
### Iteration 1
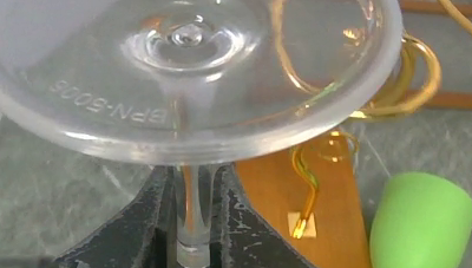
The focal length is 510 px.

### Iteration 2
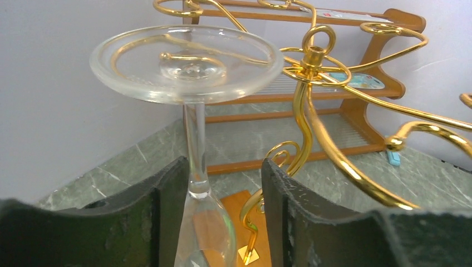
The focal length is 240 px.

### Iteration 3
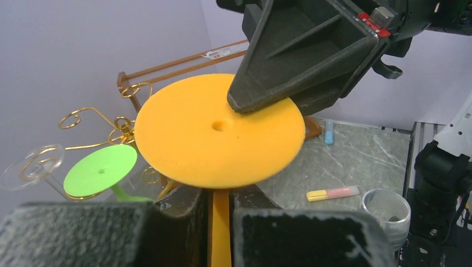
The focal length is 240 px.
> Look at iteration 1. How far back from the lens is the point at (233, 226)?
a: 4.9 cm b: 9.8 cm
b: 9.8 cm
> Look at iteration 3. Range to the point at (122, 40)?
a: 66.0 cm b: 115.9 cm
a: 66.0 cm

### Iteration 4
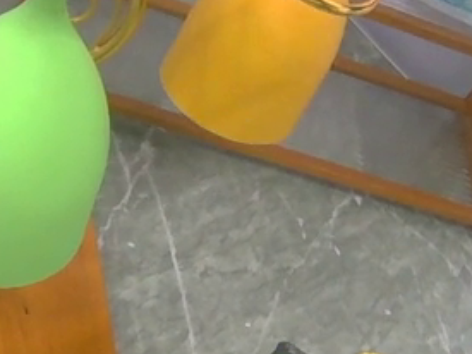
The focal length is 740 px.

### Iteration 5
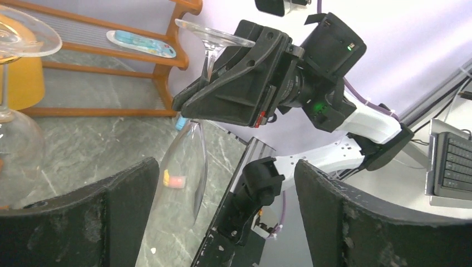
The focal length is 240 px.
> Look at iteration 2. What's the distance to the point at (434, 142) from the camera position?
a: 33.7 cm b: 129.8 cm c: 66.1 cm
c: 66.1 cm
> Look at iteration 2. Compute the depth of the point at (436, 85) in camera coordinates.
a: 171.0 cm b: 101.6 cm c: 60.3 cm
c: 60.3 cm
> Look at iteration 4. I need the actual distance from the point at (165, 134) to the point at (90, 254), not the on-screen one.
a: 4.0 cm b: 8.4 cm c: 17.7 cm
c: 17.7 cm
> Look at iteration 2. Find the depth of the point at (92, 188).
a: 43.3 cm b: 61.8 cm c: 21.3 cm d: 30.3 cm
a: 43.3 cm
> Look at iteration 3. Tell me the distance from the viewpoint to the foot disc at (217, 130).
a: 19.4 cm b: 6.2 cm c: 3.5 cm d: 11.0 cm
d: 11.0 cm
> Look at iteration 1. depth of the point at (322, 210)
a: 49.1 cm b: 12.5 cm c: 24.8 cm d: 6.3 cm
a: 49.1 cm
